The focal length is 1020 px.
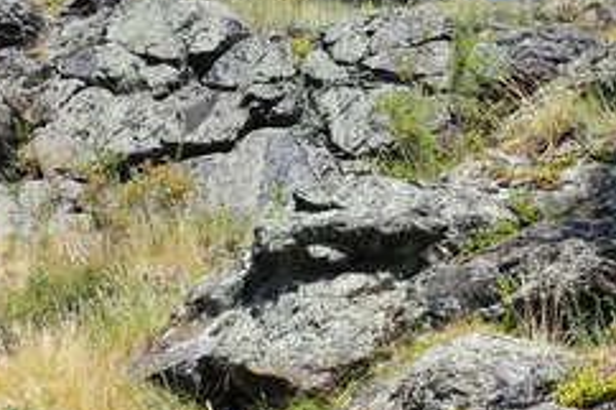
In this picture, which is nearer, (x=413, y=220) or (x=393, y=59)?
(x=413, y=220)

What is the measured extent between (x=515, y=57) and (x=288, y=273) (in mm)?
5103

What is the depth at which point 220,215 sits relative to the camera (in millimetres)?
9383

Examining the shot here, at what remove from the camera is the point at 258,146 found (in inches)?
416

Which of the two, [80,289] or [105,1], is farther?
[105,1]

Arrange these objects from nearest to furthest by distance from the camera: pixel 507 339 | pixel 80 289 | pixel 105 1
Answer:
1. pixel 507 339
2. pixel 80 289
3. pixel 105 1

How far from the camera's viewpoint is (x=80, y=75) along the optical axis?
1220 cm

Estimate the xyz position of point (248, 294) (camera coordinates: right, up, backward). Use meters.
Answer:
(-0.40, -0.58, -6.84)

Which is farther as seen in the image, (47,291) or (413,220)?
(47,291)

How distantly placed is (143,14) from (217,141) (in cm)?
310

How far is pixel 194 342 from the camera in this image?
6493 millimetres

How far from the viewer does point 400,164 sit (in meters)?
10.0

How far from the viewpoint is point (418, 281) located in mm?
6158

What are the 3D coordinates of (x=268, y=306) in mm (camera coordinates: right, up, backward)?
(-256, -632, -6528)

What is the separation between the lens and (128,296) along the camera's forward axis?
25.2ft

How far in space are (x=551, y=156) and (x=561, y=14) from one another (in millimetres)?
5445

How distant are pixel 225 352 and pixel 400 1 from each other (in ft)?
44.2

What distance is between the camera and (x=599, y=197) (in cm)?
679

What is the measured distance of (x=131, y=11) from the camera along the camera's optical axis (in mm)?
13194

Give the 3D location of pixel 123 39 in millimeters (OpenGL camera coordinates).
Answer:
(-2325, 2079, -12613)

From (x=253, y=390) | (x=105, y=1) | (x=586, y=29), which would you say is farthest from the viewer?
(x=105, y=1)

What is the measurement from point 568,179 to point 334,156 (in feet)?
11.5

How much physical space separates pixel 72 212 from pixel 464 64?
436 cm
